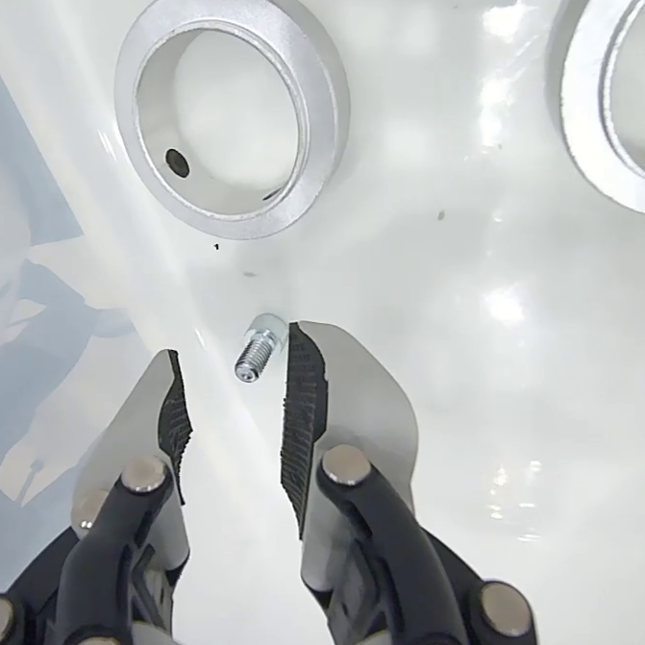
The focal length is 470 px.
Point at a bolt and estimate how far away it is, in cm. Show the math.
Position in the image: (257, 346)
Edges: (236, 378), (280, 319)
Size in pixels = sqrt((280 - 236)^2 + (378 - 319)^2) = 74 px
Physical size: about 2.3 cm
Distance = focal length * physical size / size in pixels = 470 * 2.3 / 74 = 14.6 cm
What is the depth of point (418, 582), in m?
0.069
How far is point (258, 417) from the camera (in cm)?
17.6
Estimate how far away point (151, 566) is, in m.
0.078
